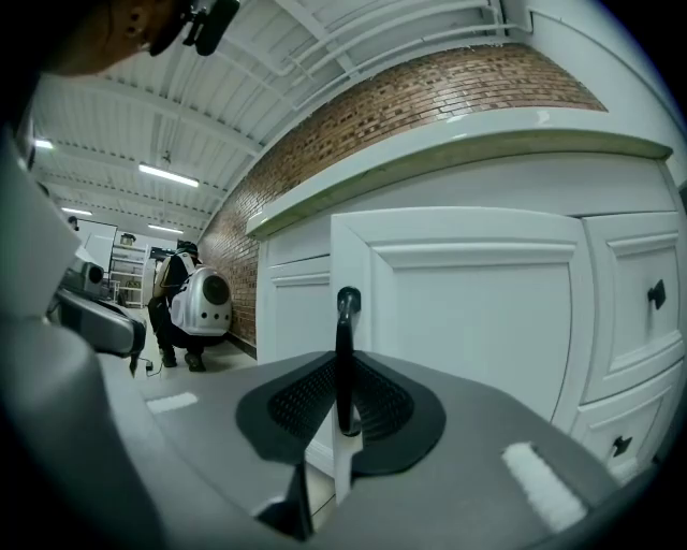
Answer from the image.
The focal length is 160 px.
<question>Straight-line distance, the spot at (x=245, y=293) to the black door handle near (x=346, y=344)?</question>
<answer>1.86 m</answer>
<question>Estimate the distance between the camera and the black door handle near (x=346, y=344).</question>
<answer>0.10 m</answer>
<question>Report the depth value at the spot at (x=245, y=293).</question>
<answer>1.60 m</answer>
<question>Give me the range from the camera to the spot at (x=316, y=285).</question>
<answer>0.29 m</answer>
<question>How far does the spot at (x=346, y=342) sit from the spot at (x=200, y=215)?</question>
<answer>5.70 m</answer>
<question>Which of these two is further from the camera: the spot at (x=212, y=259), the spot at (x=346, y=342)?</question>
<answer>The spot at (x=212, y=259)</answer>
